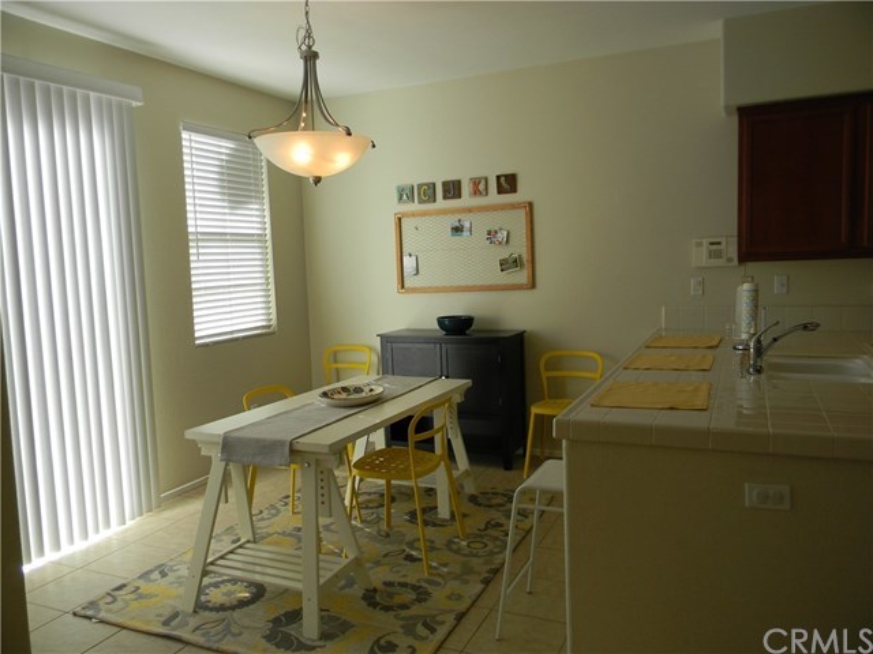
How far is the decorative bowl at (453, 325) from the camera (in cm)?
500.3
